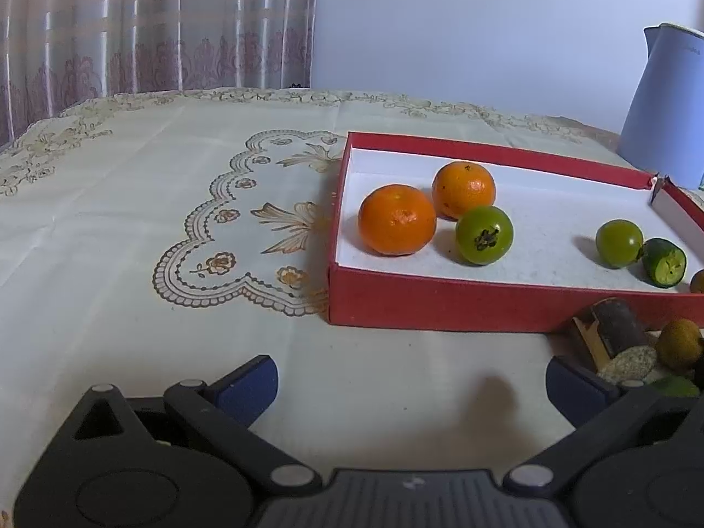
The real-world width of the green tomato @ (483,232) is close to 34 mm.
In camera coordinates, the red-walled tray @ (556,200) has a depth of 344 mm.
